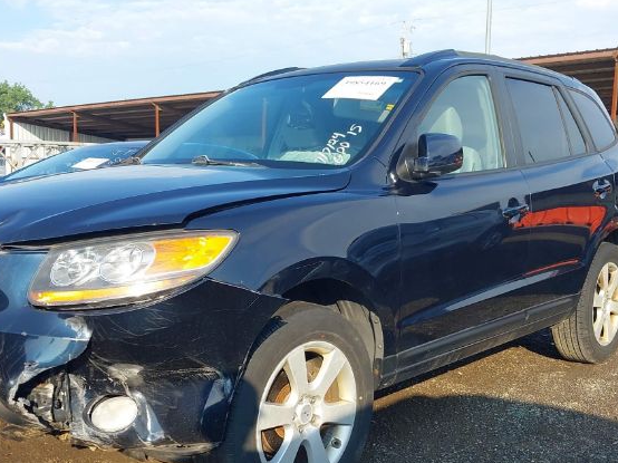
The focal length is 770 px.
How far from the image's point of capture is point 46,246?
2.46 metres

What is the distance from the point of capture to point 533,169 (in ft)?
13.7

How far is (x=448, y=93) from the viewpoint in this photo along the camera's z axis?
3772 millimetres

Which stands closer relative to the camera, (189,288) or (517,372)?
(189,288)

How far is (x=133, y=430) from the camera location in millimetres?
2394

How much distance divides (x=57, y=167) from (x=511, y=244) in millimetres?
5856

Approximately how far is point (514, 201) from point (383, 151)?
0.96 metres

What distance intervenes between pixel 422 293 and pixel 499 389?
145cm

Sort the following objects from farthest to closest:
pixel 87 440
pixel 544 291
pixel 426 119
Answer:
pixel 544 291
pixel 426 119
pixel 87 440

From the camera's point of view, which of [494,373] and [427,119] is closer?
[427,119]

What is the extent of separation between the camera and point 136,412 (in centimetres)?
240

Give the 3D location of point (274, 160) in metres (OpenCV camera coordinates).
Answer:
(-0.15, -0.32, 3.48)

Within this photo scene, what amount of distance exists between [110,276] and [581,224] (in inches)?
121

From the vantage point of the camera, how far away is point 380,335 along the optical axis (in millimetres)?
3170

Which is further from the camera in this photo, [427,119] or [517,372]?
[517,372]

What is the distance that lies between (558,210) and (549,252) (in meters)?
0.25

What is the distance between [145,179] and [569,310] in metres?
2.77

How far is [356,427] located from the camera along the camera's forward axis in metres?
3.02

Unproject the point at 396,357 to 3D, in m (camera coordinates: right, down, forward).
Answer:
(0.37, 0.54, 3.26)

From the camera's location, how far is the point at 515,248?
3.90 m

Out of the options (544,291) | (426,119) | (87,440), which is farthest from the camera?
(544,291)

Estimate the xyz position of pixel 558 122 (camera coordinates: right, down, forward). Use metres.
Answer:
(1.50, -0.66, 4.67)

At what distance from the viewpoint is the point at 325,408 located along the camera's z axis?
115 inches
